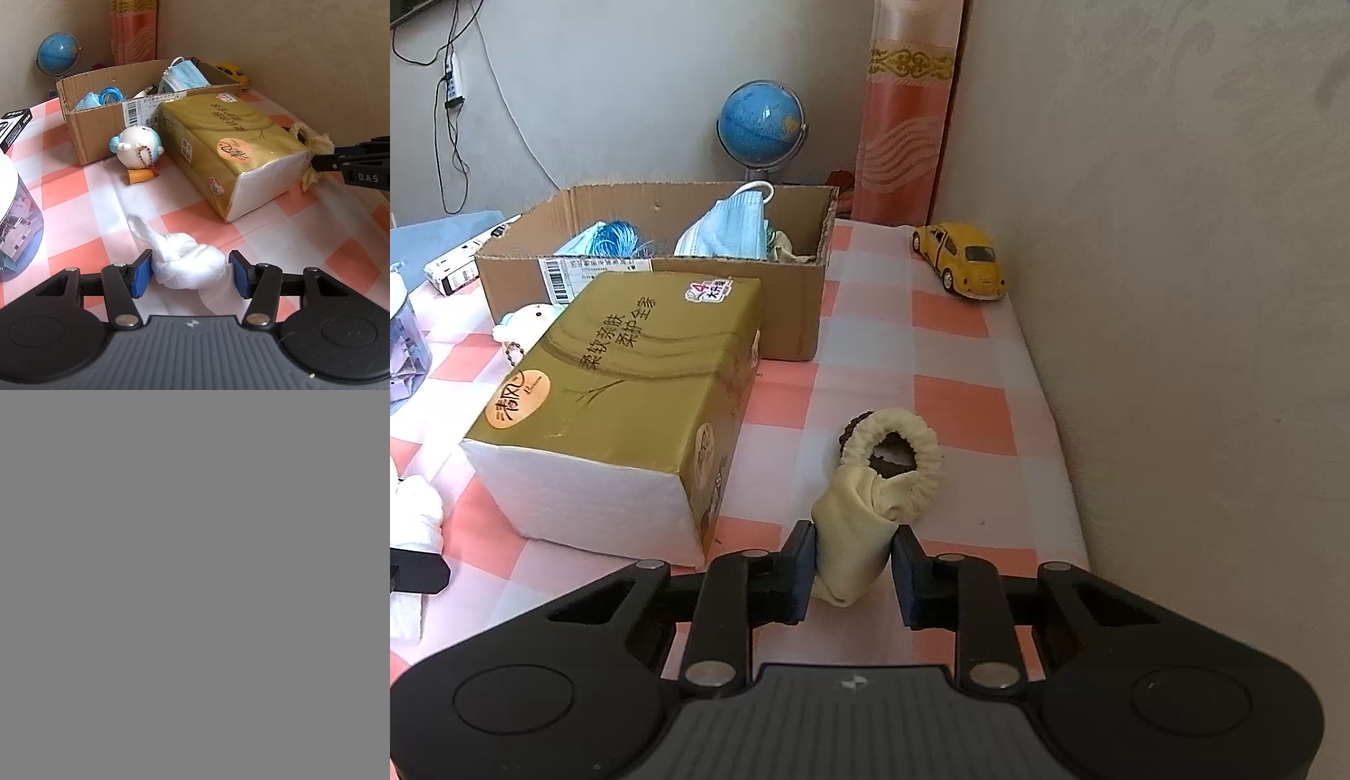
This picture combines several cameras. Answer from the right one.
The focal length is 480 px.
What's the camera's distance to the point at (x=777, y=352)? No need to be exact.
=> ~27 cm
Could you estimate how far the point at (x=606, y=295) is from the camera? No need to be exact.
=> ~21 cm
How much distance separates the camera from the cream sock located at (x=871, y=497)? No need to be exact.
=> ~14 cm
